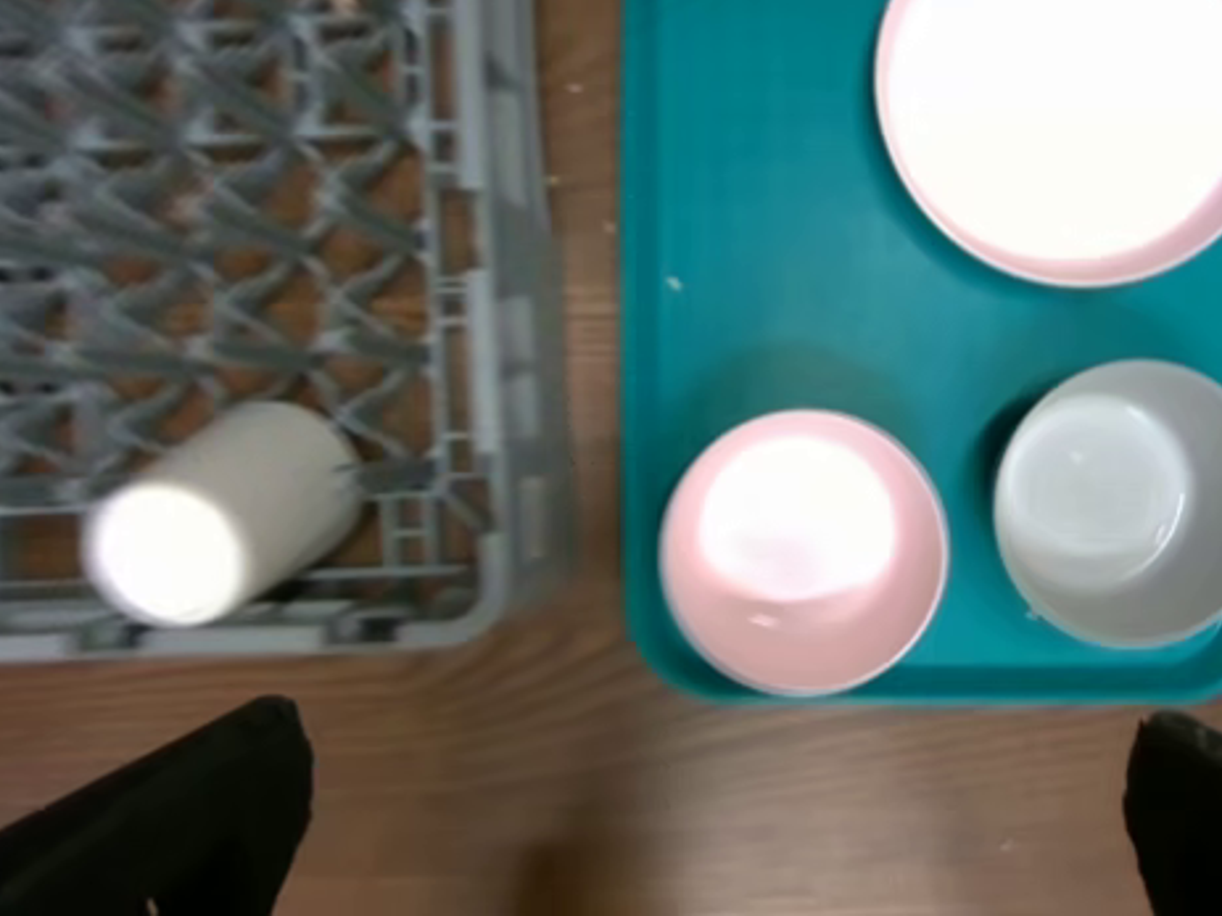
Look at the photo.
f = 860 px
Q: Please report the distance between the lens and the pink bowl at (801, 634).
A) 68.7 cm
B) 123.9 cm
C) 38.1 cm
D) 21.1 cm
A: C) 38.1 cm
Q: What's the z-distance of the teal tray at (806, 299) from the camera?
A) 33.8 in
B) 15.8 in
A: B) 15.8 in
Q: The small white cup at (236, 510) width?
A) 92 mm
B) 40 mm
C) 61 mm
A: C) 61 mm
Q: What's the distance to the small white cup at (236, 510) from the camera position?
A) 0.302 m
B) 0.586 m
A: A) 0.302 m
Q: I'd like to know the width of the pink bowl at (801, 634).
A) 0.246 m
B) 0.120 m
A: B) 0.120 m
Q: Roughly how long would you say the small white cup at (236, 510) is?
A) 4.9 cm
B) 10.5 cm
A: B) 10.5 cm
